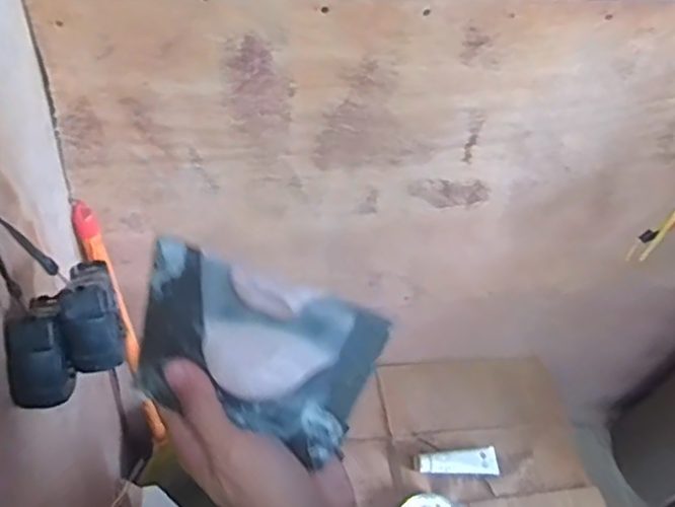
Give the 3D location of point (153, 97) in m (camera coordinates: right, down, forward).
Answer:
(-0.199, -0.168, 0.727)

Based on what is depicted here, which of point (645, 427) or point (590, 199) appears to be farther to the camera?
point (645, 427)

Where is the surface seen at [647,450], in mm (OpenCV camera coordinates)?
(836, 532, 1819)

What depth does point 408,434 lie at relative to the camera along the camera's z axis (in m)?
1.290

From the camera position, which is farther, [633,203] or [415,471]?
[415,471]

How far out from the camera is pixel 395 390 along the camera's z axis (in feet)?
4.304

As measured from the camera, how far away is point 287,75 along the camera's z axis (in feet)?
2.422

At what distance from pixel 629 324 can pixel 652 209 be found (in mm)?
584

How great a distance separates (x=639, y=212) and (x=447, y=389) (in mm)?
503

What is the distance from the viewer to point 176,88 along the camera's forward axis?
72.5 cm

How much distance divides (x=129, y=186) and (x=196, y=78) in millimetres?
176

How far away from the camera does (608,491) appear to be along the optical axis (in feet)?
5.689

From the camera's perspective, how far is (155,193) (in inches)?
32.70

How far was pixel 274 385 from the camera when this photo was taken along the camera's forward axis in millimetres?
366

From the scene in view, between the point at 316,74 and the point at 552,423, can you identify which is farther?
the point at 552,423

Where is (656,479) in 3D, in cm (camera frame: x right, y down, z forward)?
(85.8, 60.7, 181.3)

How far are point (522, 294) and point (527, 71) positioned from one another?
0.606 m

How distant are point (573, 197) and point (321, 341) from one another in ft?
2.520

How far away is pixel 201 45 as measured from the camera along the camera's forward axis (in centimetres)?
68.8

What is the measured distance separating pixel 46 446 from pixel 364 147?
0.493 metres

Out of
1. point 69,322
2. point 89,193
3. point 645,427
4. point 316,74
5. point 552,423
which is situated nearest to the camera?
point 69,322

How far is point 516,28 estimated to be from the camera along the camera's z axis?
742 mm

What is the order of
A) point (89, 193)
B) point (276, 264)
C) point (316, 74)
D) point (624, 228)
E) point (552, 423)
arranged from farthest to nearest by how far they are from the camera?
point (552, 423) → point (624, 228) → point (276, 264) → point (89, 193) → point (316, 74)
